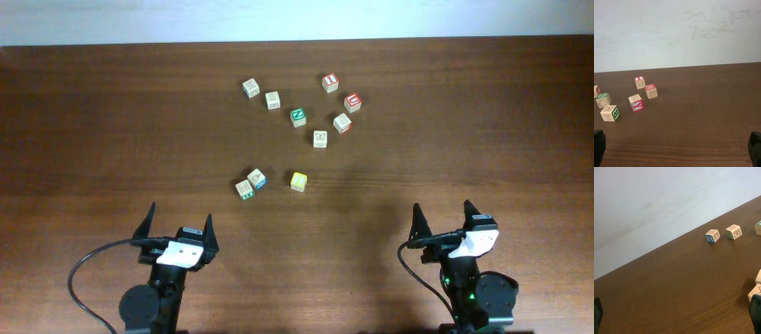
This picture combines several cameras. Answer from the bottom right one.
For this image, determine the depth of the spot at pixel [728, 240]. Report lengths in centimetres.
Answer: It's roughly 44.6 cm from the lens.
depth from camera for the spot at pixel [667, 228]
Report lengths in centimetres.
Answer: The camera is 61.4 cm from the spot at pixel [667, 228].
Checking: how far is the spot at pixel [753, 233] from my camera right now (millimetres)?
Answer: Close to 420 mm.
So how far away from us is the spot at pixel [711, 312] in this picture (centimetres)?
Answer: It's 27.9 cm away.
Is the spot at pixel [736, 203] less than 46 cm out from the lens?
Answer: no
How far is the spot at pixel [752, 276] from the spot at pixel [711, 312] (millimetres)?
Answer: 109 mm or so.
